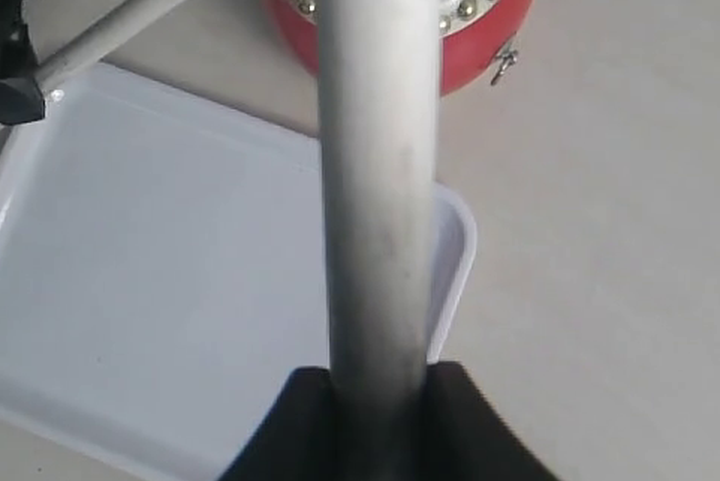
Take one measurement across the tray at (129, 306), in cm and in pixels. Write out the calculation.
Actual size ≈ 20.0 cm
Edges: (80, 450), (224, 106)
Size in the image = √((224 − 80)² + (450 − 106)²) = 373 px
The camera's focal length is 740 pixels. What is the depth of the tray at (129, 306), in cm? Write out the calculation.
Depth = focal length × actual size / size in the image = 740 × 20.0 / 373 = 39.7 cm
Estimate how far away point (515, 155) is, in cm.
40.8
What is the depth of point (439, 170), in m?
0.409
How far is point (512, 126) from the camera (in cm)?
41.1
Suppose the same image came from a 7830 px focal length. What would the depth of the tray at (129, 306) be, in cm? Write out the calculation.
Depth = focal length × actual size / size in the image = 7830 × 20.0 / 373 = 419.8 cm
